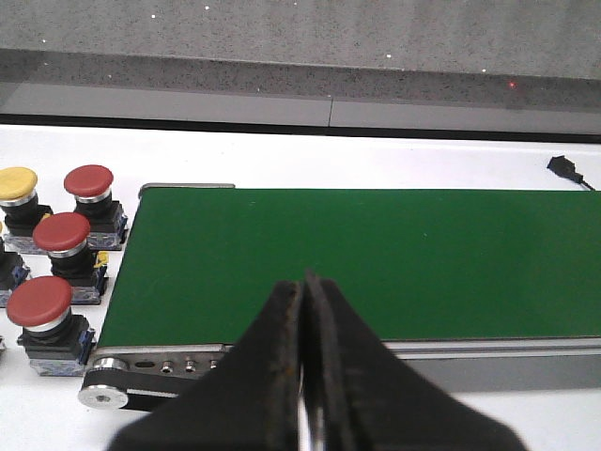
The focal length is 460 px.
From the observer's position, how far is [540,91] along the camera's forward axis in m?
0.554

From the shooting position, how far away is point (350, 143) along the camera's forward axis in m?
0.579

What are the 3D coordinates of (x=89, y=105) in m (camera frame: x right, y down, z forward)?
(-0.252, -0.118, 0.553)

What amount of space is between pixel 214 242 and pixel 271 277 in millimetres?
55

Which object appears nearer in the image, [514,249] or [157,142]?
[514,249]

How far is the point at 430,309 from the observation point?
315mm

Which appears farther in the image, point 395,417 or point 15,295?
point 15,295

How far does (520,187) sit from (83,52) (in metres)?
0.509

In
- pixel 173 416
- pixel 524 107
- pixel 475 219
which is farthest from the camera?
pixel 524 107

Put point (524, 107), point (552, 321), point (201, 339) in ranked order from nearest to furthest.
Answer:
point (201, 339) → point (552, 321) → point (524, 107)

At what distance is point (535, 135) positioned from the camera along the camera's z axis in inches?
23.94

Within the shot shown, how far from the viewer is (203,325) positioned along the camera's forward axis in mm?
295

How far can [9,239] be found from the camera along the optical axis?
0.405m

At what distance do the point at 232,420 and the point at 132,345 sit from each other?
0.248 metres

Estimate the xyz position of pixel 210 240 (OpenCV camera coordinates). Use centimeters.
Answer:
(-6.9, 2.7, 35.0)

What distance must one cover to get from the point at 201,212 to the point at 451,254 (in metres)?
0.199

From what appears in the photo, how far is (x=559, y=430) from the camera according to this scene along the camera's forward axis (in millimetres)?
325

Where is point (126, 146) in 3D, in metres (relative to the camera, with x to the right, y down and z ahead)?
(-0.204, -0.068, 0.540)

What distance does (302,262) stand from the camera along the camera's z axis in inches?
13.35

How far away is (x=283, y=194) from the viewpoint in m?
0.394

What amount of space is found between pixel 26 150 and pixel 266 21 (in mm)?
327

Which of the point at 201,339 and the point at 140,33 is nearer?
the point at 201,339

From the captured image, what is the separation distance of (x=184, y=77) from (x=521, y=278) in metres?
0.401
